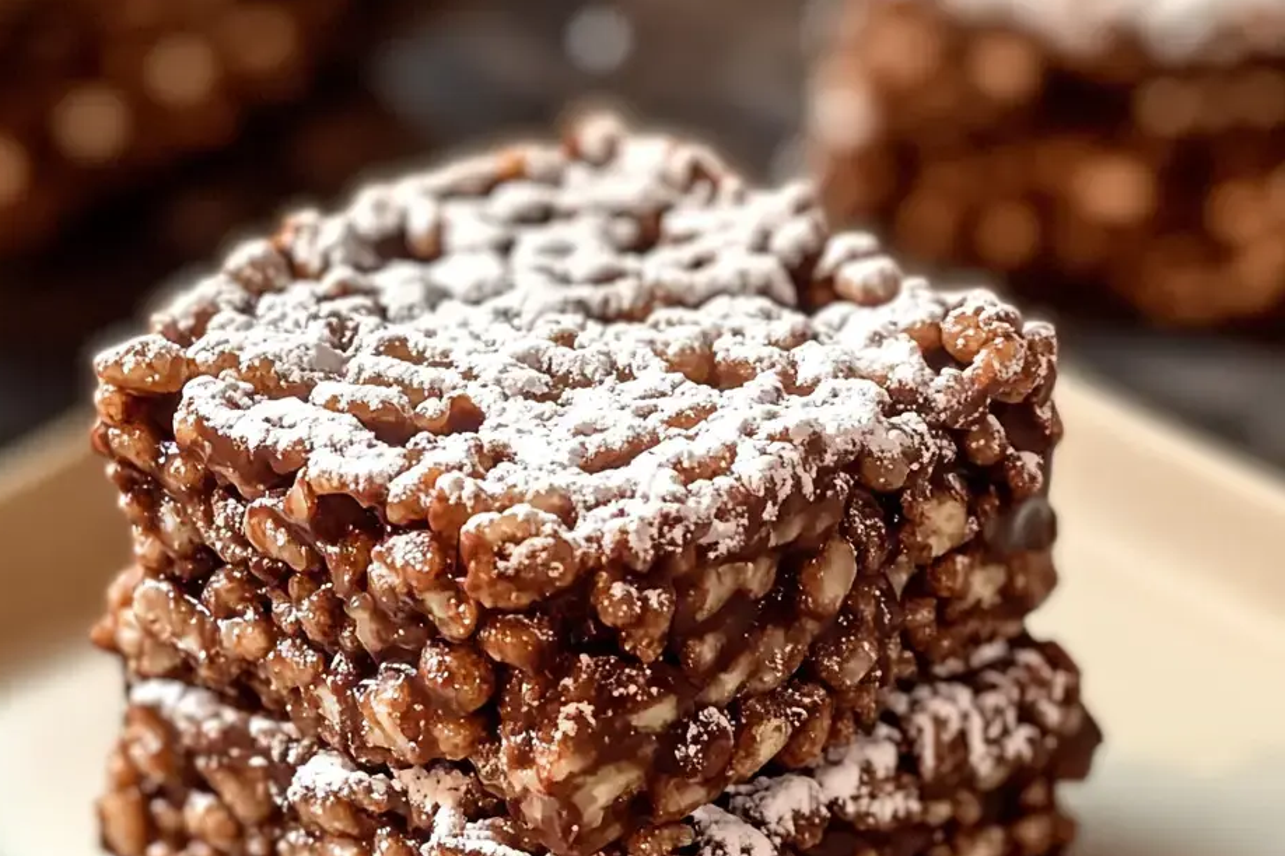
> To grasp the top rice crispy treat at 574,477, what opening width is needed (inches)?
2.1 in
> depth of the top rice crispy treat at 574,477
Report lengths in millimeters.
240 mm
